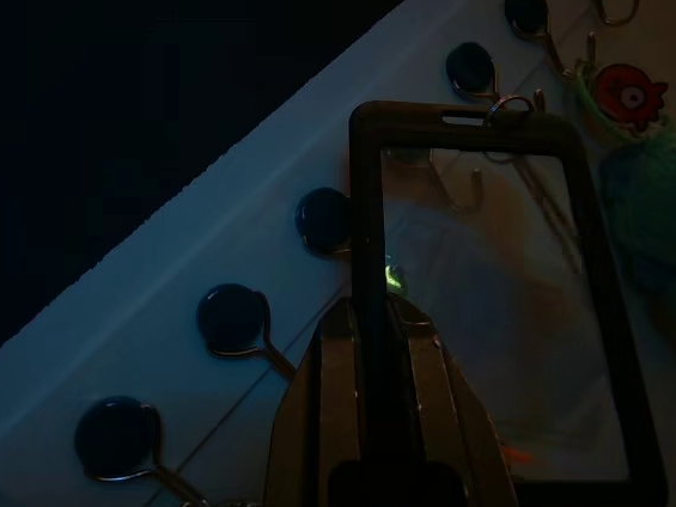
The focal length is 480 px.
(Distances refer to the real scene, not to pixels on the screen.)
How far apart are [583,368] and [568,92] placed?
0.15 meters

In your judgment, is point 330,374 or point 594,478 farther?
point 594,478

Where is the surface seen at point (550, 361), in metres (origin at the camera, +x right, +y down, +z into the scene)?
(0.057, 0.029, 0.127)

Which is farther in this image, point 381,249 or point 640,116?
point 640,116

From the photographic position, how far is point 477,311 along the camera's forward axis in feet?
0.43

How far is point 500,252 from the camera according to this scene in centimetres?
13.7

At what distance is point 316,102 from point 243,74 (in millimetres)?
27

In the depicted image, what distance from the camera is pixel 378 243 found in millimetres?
120

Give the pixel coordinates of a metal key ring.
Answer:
[506, 108]

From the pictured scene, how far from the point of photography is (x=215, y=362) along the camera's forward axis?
13.5 cm

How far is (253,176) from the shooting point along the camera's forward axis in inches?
6.00

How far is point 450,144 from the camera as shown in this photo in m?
0.13

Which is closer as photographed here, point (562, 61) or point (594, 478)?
point (594, 478)

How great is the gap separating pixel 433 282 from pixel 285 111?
78mm

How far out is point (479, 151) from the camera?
138 millimetres

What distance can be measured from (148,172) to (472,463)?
12.2 centimetres

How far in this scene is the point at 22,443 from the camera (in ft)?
0.38

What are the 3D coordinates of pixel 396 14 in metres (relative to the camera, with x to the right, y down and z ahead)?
(0.023, -0.094, 0.189)
